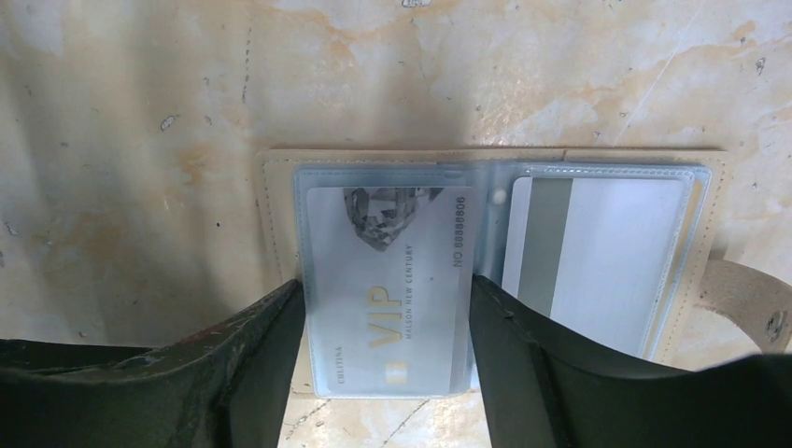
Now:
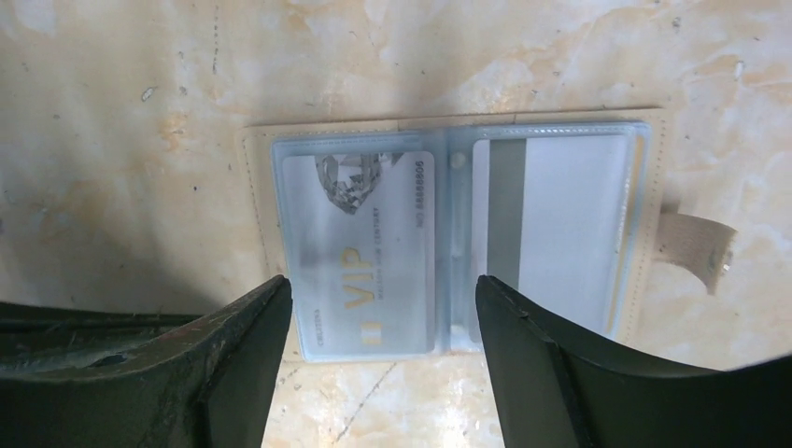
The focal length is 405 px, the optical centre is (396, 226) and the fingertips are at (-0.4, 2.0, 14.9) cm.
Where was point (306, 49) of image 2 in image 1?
[349, 79]
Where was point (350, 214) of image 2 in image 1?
[380, 250]
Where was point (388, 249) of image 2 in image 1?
[419, 288]
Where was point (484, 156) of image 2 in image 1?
[524, 194]
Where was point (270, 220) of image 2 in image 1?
[288, 251]
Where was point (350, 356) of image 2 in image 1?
[372, 394]
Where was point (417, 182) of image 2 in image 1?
[456, 219]
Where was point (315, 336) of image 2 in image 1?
[335, 373]
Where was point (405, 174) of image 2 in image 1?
[444, 210]
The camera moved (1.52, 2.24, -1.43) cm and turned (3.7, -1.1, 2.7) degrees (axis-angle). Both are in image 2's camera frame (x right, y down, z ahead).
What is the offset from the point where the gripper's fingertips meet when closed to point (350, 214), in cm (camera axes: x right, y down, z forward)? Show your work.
Same point in image 1: (380, 250)
Lens distortion: small
Without the rotation = (380, 250) rotated by (-3.7, 1.1, -2.7) degrees = (389, 277)
Shift in y = 277 - 214 = 63 px
Pixels from centre = 277 - 226 = 51 px
Depth = (focal length * move down - pixels from centre * move ahead) / shift = (405 * 2.24 - 51 * (-1.43)) / 63 = (907.2 - (-72.93)) / 63 = 980.13 / 63 = 15.6 cm
Right of the camera = (x - centre x) * depth / focal length = (350 - 396) * 15.6 / 405 = -1.8 cm
Down from the camera = (y - centre y) * depth / focal length = (214 - 226) * 15.6 / 405 = -0.5 cm
Offset = (right, down, depth) - fingertips = (-1.8, -0.5, 15.6) - (-0.4, 2.0, 14.9) = (-1.4, -2.5, 0.7) cm
Between the fingers? no
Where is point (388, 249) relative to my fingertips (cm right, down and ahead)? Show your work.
Same point in image 1: (419, 288)
Lens distortion: small
Without the rotation = (419, 288) rotated by (-3.7, 1.1, -2.7) degrees = (431, 314)
Shift in y = 314 - 249 = 65 px
Pixels from centre = 314 - 226 = 88 px
Depth = (focal length * move down - pixels from centre * move ahead) / shift = (405 * 2.24 - 88 * (-1.43)) / 65 = (907.2 - (-125.84)) / 65 = 1033.04 / 65 = 15.9 cm
Right of the camera = (x - centre x) * depth / focal length = (388 - 396) * 15.9 / 405 = -0.3 cm
Down from the camera = (y - centre y) * depth / focal length = (249 - 226) * 15.9 / 405 = 0.9 cm
Offset = (right, down, depth) - fingertips = (-0.3, 0.9, 15.9) - (-0.4, 2.0, 14.9) = (0.1, -1.1, 1.0) cm
Between the fingers? maybe
